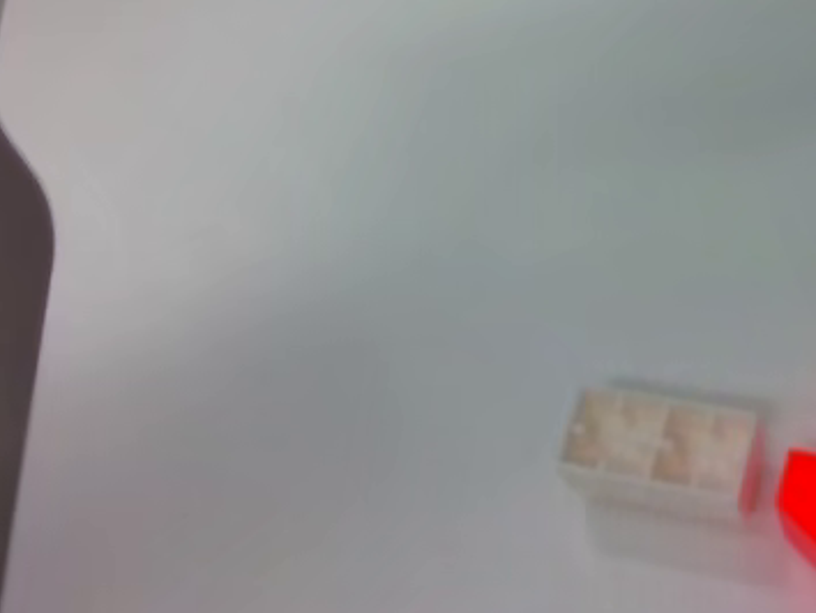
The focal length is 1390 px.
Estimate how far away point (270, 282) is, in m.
0.277
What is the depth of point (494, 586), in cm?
23.0
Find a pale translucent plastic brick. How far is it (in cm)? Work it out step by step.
Position in the image: (665, 455)
Endpoints: (565, 439), (759, 468)
Span in pixels = √((759 - 565)² + (468 - 439)²) = 196 px
True span ≈ 3.2 cm
Distance from the camera = focal length · true span / span in pixels = 1390 · 3.2 / 196 = 22.7 cm
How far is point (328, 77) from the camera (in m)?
0.306
